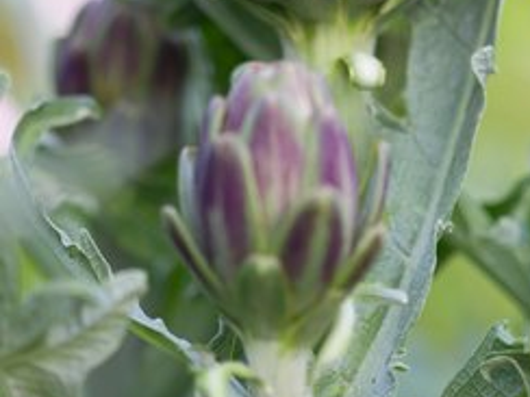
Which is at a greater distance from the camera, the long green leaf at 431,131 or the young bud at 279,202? long green leaf
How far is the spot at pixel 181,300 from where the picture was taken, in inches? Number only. 31.0
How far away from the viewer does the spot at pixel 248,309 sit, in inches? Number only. 23.5
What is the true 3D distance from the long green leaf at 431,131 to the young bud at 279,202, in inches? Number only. 4.9
